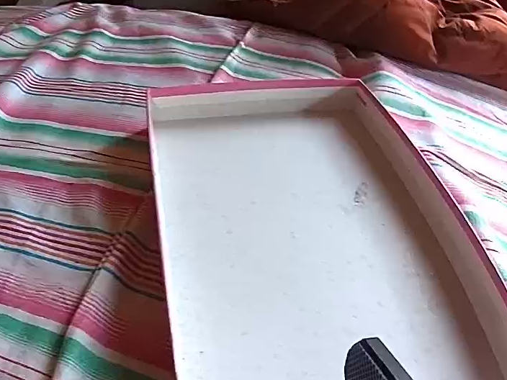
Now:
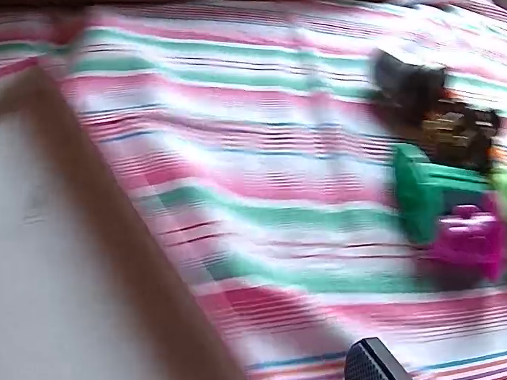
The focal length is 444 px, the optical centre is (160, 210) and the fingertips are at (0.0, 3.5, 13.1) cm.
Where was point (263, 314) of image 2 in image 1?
out of view
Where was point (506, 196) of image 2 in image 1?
out of view
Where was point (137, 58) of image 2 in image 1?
[421, 108]
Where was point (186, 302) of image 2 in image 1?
[487, 287]
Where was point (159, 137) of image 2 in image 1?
[447, 172]
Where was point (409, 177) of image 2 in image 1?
out of view
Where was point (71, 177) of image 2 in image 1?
[383, 181]
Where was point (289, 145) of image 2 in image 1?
out of view
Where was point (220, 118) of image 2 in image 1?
[481, 172]
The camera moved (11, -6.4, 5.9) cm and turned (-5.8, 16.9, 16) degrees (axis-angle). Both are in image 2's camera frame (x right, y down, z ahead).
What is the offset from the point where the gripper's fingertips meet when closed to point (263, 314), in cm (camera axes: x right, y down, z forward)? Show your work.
Match in image 1: out of view, so can't triangulate
Depth by eye ≈ 20.3 cm
Right of the camera ≈ 4.9 cm
Down from the camera ≈ 4.9 cm
From the fingertips = (right, down, depth) - fingertips = (4.9, 4.9, 20.3) - (0.0, 3.5, 13.1) = (4.9, 1.4, 7.2) cm
Is that point where the fingertips would close? no
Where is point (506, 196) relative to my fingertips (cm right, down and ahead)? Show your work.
Match in image 1: out of view, so can't triangulate
Depth by eye ≈ 22.5 cm
Right of the camera ≈ 22.7 cm
Down from the camera ≈ -0.9 cm
From the fingertips = (right, down, depth) - fingertips = (22.7, -0.9, 22.5) - (0.0, 3.5, 13.1) = (22.7, -4.4, 9.4) cm
Is that point where the fingertips would close? no
